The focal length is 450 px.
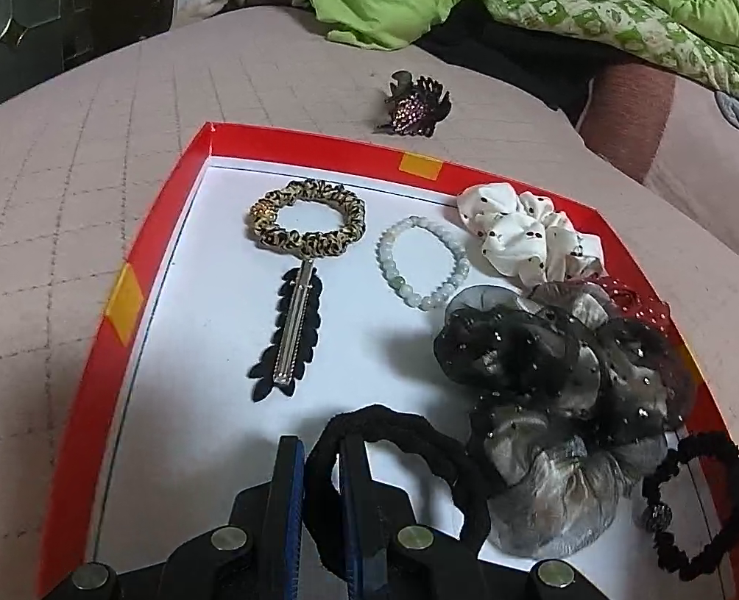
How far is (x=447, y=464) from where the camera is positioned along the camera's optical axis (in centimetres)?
13.2

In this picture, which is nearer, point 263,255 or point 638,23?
point 263,255

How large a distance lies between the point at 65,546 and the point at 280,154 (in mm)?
221

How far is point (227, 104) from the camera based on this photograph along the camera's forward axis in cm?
32.3

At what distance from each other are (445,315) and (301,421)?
0.078 m

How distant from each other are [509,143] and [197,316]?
35.9 centimetres

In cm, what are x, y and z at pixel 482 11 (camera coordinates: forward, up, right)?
(52.4, 40.3, 16.6)

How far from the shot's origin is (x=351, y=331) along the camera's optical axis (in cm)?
17.7

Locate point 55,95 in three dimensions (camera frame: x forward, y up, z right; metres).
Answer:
(0.297, 0.189, -0.268)

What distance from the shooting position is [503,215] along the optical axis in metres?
0.234

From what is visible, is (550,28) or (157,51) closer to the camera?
(157,51)

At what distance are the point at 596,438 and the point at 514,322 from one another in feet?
0.155

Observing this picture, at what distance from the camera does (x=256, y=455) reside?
0.433 ft

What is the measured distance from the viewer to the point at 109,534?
0.101 meters

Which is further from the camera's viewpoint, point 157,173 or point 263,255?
point 157,173

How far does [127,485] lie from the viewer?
4.45 inches

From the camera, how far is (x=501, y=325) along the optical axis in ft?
0.457

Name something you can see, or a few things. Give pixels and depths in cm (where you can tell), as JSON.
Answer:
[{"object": "leopard scrunchie", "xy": [308, 216], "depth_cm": 22.0}, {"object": "black hair clip", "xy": [294, 334], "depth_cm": 16.4}, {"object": "black elastic hair band", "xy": [419, 445]}, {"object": "pale bead bracelet", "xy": [421, 260]}, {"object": "white dotted scrunchie", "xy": [517, 230], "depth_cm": 22.6}, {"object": "grey-black organza scrunchie", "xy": [547, 399], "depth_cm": 13.0}]
